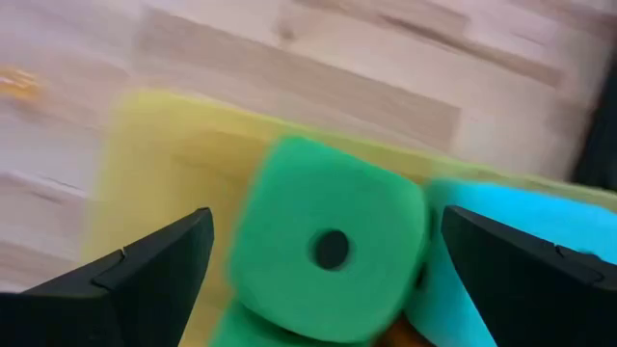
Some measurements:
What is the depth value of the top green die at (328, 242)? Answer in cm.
About 13.0 cm
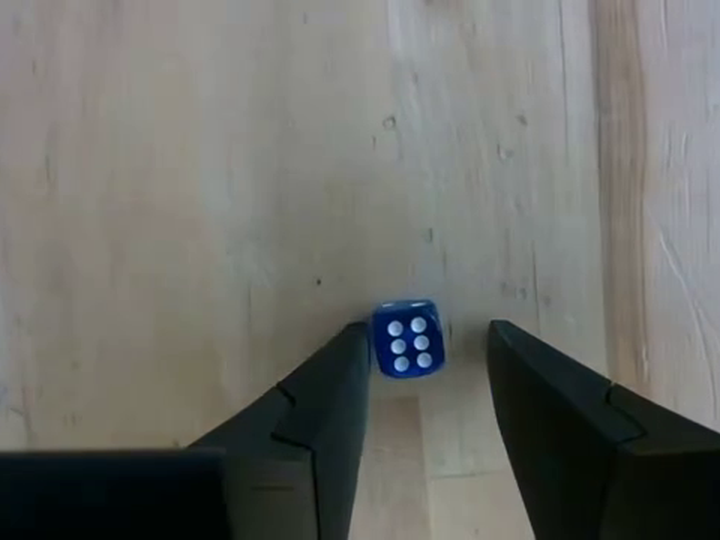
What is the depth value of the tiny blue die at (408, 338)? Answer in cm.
About 8.8 cm
